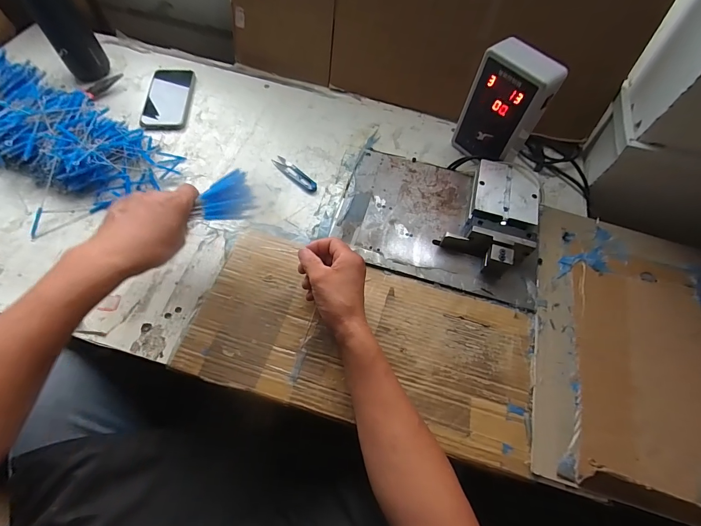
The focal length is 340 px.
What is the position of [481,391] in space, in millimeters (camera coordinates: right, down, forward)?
(167, 165, 435)

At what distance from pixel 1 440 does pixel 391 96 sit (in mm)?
768

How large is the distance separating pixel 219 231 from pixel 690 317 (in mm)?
726

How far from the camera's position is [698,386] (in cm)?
46.4

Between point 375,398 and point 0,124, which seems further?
point 0,124

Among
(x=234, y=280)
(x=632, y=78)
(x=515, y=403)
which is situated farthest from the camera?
(x=632, y=78)

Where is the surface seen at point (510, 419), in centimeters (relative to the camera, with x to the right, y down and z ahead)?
(19.8, 19.3, 41.9)

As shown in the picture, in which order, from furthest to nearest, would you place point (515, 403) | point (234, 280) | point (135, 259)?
1. point (234, 280)
2. point (515, 403)
3. point (135, 259)

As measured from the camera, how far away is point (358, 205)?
55.8 centimetres

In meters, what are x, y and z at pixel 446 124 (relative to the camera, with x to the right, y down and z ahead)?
(0.197, -0.284, 0.699)

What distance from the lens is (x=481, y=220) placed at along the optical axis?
1.676 ft

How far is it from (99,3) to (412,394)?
3.696 ft

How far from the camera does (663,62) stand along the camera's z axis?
1.694 ft

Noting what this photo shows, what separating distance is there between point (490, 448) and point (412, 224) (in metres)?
0.324

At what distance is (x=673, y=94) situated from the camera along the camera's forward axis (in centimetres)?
47.4

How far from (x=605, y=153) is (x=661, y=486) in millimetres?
505

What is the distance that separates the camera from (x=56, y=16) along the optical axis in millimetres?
597

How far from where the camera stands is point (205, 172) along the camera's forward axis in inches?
23.41

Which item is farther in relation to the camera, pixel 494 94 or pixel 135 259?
pixel 494 94

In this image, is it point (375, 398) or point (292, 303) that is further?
point (292, 303)

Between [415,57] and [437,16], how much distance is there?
7.6cm

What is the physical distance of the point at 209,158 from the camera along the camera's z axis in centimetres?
60.9

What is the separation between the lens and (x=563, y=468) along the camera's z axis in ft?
1.300
